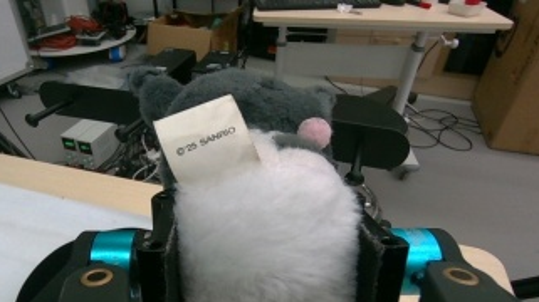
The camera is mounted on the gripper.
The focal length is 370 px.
Is the breadth of the paper tag smaller than 0.046 m? Reply YES or NO.
YES
What's the distance to the paper tag from the camera position?
roughly 0.090 m
